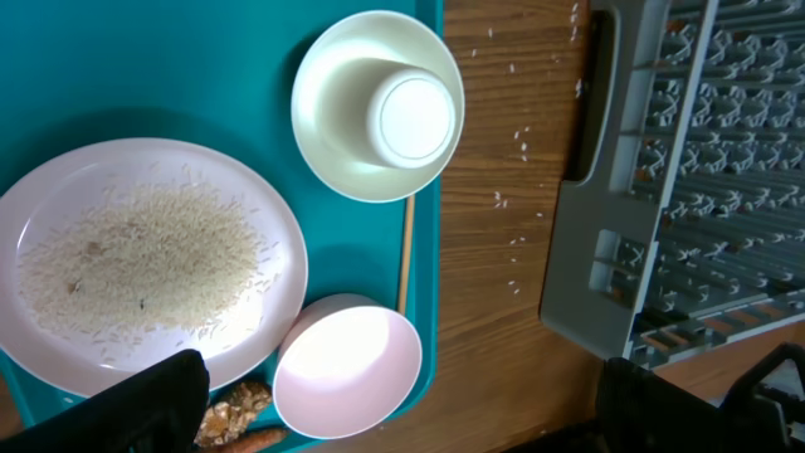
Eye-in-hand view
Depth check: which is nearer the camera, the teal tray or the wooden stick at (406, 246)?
The teal tray.
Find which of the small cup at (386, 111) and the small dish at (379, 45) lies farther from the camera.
The small dish.
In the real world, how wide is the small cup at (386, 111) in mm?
57 mm.
